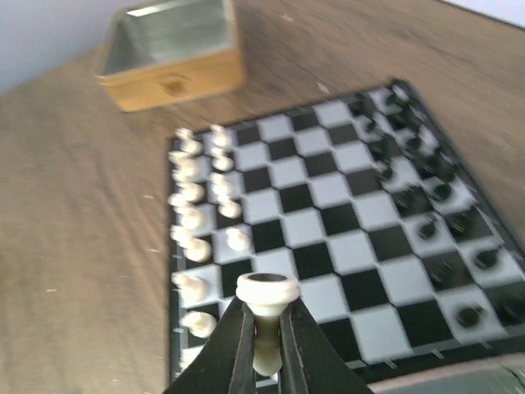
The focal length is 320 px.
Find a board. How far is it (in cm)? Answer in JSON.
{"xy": [330, 221], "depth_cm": 27.9}
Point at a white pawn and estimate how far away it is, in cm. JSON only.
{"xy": [192, 287], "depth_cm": 25.9}
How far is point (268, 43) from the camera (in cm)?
47.2
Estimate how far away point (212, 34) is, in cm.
52.2
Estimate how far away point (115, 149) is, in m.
0.40
